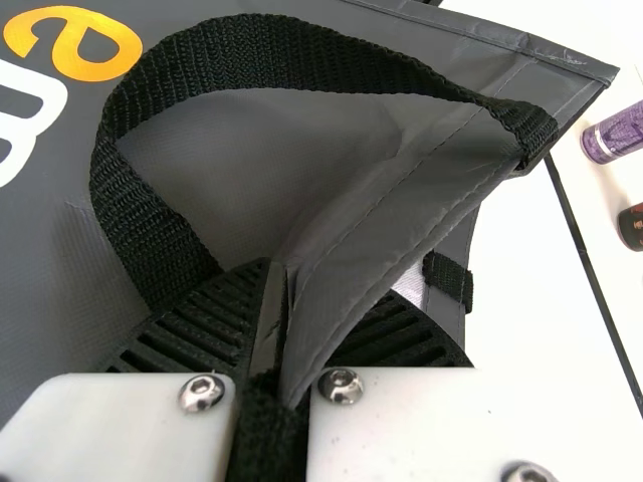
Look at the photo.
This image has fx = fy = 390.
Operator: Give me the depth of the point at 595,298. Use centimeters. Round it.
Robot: 46
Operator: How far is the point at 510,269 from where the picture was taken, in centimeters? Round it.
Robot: 43
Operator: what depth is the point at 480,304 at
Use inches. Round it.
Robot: 16
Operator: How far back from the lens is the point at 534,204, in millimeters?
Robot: 468
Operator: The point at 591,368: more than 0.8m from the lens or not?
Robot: No.
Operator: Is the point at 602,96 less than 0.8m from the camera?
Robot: Yes.
